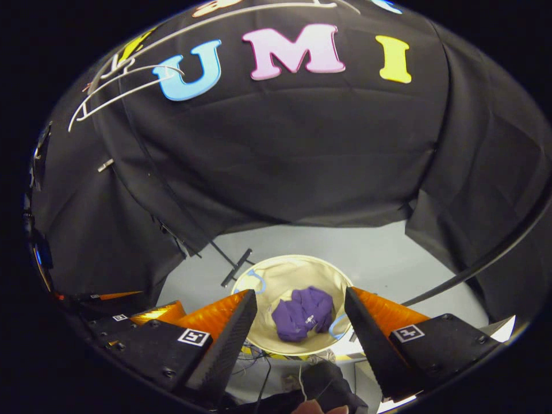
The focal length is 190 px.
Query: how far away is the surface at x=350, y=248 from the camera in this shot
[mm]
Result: The depth is 1043 mm.
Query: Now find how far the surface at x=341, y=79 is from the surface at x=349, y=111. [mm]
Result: The distance is about 164 mm.
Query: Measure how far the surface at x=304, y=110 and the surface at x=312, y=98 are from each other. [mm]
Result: Somewhere around 66 mm.
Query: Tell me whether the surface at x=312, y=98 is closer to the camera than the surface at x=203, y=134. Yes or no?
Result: Yes
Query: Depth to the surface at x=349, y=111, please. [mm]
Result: It's 608 mm away.
